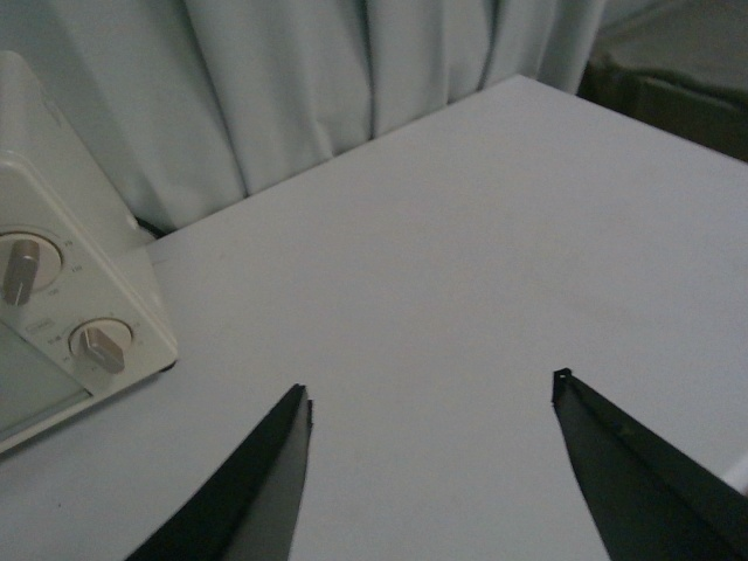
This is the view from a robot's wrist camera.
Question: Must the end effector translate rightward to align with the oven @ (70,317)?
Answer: no

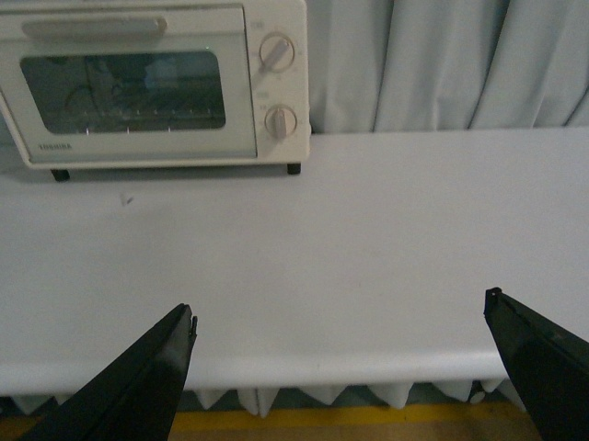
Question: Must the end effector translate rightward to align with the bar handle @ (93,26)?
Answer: no

